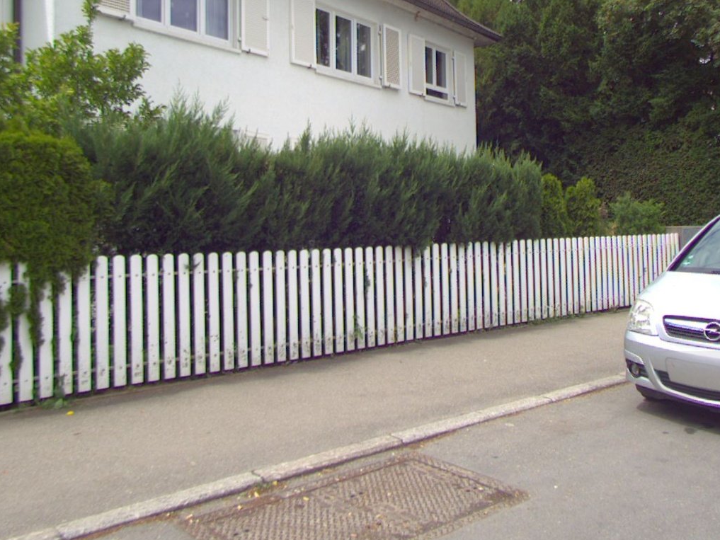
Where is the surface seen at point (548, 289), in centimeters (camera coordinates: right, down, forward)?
(248, 24, 927)

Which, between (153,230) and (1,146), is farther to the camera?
(153,230)

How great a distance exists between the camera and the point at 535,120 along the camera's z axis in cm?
2239

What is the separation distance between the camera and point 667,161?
60.8 feet

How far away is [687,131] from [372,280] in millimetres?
14051

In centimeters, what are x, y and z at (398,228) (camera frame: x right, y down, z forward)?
(42, -43, 756)

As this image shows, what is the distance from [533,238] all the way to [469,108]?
11094mm

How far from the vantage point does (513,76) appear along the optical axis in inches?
885

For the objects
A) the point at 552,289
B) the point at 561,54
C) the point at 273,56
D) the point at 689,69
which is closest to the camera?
the point at 552,289

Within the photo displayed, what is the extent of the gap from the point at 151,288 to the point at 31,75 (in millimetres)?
3449

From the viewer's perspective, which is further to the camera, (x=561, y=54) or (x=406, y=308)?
(x=561, y=54)

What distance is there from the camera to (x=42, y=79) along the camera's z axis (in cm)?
725

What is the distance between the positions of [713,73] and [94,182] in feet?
62.3

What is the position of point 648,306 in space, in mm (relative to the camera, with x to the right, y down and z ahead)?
(2260, 271, 5542)

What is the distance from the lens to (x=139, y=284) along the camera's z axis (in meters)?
6.23

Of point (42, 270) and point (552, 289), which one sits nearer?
point (42, 270)

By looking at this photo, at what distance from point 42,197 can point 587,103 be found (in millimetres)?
17814

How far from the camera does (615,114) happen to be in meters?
19.4

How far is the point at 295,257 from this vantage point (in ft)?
22.2

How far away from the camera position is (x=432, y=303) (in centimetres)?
831

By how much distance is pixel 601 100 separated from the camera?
19398 millimetres

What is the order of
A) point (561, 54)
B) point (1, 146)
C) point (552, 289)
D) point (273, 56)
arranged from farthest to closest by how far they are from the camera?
point (561, 54) → point (273, 56) → point (552, 289) → point (1, 146)

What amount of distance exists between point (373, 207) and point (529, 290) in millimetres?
2795
